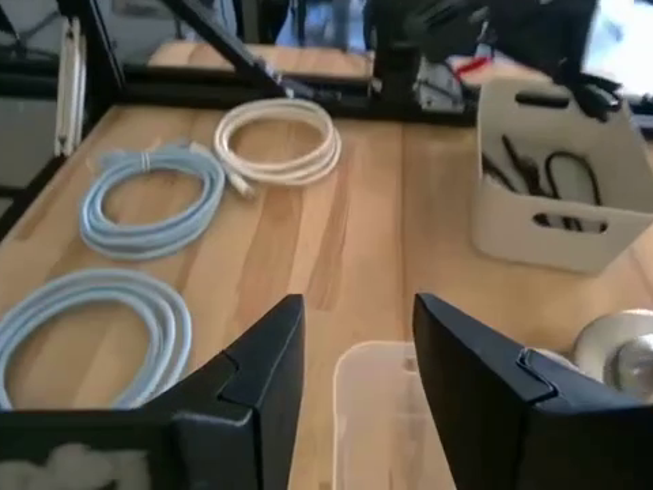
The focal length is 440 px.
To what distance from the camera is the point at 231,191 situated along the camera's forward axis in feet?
1.51

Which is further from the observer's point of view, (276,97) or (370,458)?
(276,97)

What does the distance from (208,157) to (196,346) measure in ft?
0.70

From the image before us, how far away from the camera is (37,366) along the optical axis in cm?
32.6

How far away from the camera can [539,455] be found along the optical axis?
0.200 ft

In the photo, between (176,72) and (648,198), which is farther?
(176,72)

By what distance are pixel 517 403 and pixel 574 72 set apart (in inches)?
13.52

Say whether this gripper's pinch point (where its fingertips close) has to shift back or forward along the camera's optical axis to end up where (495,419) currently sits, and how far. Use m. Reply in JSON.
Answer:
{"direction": "back", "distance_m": 0.037}

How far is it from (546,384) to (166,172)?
0.47m

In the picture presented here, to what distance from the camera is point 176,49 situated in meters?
0.66

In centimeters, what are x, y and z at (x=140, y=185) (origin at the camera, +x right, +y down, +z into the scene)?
(-19.4, -6.2, 46.4)

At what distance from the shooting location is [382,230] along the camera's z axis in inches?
16.80

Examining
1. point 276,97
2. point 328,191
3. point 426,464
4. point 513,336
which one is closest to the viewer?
point 426,464

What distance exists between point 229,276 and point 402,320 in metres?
0.15

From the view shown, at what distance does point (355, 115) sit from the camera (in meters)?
0.55

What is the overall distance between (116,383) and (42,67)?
48.1 centimetres

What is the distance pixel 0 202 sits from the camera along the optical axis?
1.458 feet

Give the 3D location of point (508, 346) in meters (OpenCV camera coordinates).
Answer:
(0.032, 0.018, 0.079)

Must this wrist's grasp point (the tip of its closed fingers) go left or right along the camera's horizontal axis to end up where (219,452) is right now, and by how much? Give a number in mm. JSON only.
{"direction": "left", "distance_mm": 21}

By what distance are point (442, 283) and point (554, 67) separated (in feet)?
0.62

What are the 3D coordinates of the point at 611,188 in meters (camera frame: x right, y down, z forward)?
(0.274, -0.054, 0.425)

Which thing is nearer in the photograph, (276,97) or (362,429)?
(362,429)

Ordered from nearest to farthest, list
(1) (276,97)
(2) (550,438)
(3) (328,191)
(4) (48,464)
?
(4) (48,464) < (2) (550,438) < (3) (328,191) < (1) (276,97)

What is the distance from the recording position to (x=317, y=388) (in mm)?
322

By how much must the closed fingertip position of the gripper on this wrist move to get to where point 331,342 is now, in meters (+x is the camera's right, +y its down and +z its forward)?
(-0.007, 0.058, 0.238)

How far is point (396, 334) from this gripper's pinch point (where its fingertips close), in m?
0.25

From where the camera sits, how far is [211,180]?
448 millimetres
